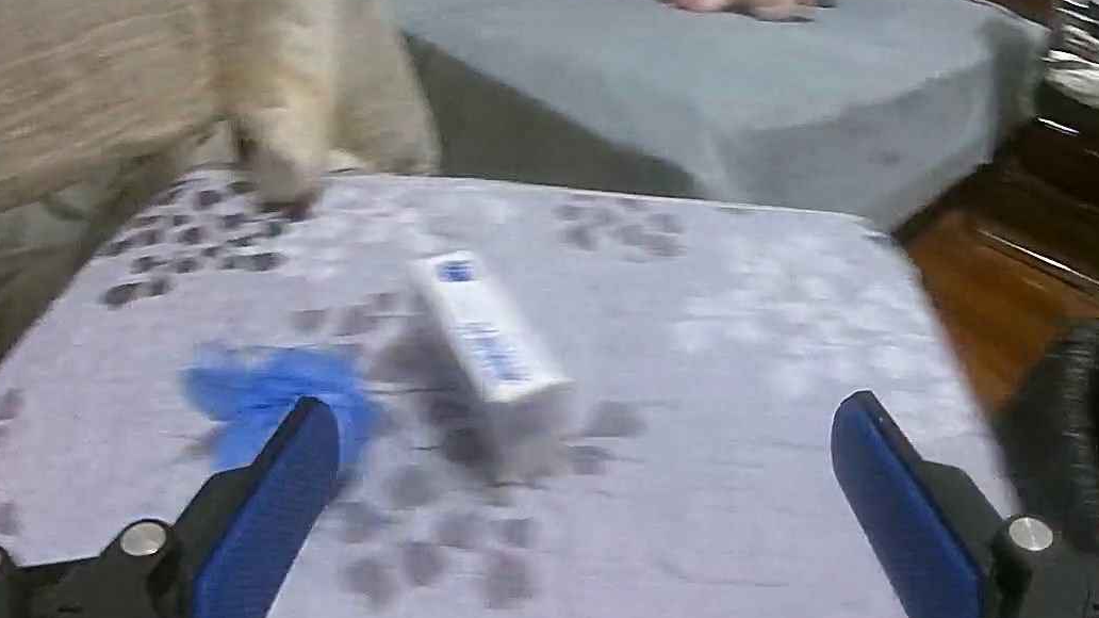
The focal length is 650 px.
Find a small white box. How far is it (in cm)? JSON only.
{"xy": [522, 396], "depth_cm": 24.6}
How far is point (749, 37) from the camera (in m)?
1.08
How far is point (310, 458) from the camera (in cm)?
9.7
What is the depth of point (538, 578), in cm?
23.0
